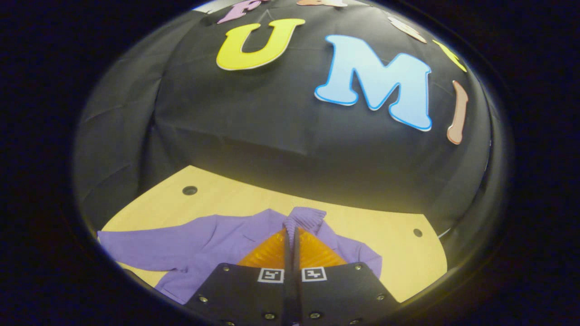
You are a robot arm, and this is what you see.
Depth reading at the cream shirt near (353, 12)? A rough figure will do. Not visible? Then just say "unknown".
unknown
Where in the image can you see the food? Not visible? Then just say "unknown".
unknown
Estimate the distance between the camera and the table near (398, 244). A rough figure will do. Not visible? Then just say "unknown".
Looks like 29 centimetres.
